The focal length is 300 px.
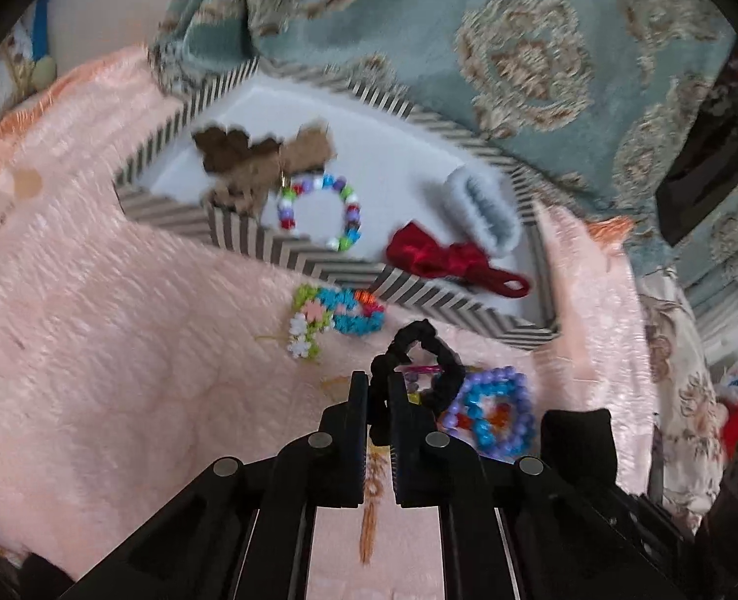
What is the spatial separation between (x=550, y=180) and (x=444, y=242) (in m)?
0.279

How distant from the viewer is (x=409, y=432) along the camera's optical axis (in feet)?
0.274

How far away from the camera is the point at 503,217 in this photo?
0.226 meters

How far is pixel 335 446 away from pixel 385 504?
0.290 ft

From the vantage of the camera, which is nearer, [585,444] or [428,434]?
[428,434]

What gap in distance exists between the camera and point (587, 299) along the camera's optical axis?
0.310 meters

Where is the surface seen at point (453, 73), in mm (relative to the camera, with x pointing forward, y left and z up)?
(285, -100, 276)

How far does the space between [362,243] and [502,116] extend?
28.9 cm

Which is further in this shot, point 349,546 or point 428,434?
point 349,546

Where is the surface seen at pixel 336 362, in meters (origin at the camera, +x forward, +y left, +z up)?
(0.166, 0.018, -0.034)

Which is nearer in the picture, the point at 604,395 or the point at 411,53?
the point at 604,395

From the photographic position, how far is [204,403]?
0.127 meters

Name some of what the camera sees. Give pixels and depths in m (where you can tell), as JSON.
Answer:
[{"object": "flower bead bracelet", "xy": [334, 314]}, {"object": "pink bedspread", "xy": [132, 332], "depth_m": 0.126}, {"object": "black scrunchie", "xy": [418, 362]}, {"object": "striped box", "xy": [241, 233], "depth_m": 0.155}]

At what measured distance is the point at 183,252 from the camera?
16.0 cm

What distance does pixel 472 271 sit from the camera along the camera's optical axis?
210 millimetres

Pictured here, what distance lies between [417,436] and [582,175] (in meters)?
0.476

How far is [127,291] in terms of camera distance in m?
0.134

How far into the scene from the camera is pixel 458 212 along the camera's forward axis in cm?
23.5
